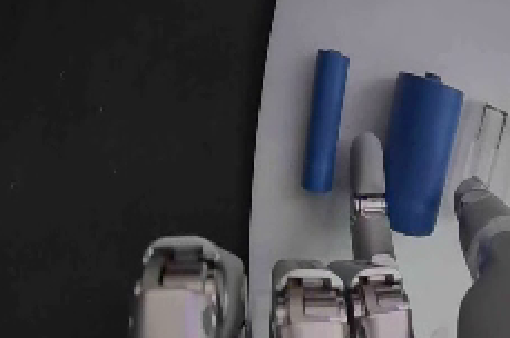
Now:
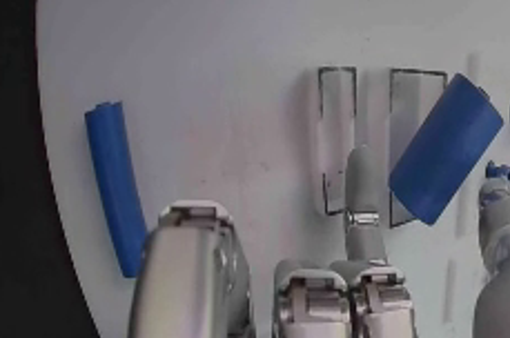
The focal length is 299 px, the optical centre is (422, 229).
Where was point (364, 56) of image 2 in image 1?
[508, 105]
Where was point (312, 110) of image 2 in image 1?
[467, 129]
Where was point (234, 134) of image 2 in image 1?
hidden
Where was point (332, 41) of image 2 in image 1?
[492, 84]
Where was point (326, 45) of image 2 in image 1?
[487, 86]
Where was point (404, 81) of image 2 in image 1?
out of view
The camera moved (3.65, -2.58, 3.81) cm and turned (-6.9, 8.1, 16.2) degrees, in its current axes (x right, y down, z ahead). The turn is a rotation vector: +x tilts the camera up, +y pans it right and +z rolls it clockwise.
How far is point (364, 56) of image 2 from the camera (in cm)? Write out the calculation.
In image 1: (508, 105)
Lens distortion: too large to triangulate
Depth: about 13.9 cm
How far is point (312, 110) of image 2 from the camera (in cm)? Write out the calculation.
In image 1: (467, 129)
Lens distortion: too large to triangulate
Depth: about 12.9 cm
